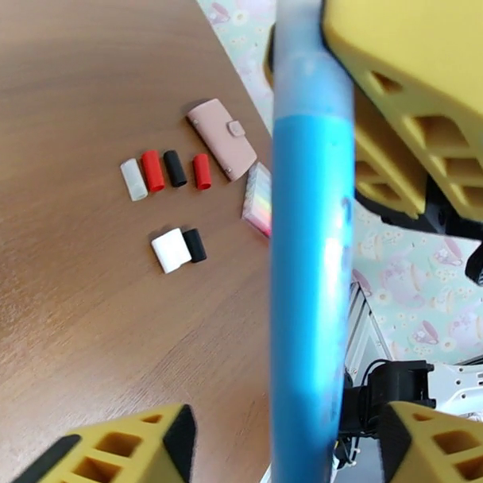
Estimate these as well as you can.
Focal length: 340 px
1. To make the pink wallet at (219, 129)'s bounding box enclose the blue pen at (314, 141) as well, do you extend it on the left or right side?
right
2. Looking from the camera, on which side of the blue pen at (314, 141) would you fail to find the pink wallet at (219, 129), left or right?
right
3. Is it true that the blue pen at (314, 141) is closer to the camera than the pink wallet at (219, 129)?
yes
